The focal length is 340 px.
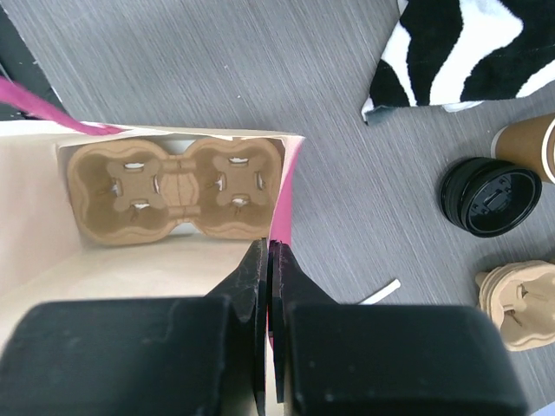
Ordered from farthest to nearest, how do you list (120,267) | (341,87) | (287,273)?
(341,87) > (120,267) > (287,273)

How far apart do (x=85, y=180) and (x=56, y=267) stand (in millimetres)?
88

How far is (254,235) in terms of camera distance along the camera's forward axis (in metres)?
0.360

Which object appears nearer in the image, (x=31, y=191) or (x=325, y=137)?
(x=31, y=191)

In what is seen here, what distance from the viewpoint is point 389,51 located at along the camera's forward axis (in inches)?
14.56

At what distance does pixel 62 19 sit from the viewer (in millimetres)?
346

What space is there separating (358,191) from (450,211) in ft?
0.356

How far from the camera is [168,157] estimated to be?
0.336 meters

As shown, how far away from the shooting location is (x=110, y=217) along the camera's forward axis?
13.93 inches

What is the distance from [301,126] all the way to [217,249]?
0.168 metres

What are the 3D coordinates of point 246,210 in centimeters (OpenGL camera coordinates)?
(-3.4, -0.3, -36.5)

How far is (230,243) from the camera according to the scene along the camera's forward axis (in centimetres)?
37.1

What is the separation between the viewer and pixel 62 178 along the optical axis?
1.088ft

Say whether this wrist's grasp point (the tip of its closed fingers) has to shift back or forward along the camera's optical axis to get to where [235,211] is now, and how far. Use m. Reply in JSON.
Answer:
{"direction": "forward", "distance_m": 0.215}

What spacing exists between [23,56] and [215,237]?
0.909 ft

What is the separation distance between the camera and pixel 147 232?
351 mm

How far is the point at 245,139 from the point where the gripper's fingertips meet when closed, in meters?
0.197

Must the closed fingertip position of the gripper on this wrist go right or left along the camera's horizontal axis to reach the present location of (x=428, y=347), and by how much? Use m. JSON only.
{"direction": "right", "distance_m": 0.017}

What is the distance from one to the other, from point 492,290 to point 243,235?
0.298 m

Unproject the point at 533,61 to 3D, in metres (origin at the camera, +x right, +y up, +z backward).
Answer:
(0.235, 0.134, -0.310)

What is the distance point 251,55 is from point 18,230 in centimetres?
28.3

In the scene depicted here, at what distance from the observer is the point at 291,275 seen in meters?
0.100

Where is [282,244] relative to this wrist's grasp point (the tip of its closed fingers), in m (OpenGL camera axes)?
(0.004, 0.003, 0.014)

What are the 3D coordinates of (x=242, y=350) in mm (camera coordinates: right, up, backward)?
(-5, -21, -50)

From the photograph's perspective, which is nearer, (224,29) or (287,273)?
(287,273)

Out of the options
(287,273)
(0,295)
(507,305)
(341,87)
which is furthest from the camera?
(507,305)

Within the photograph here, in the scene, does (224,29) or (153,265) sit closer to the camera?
(153,265)
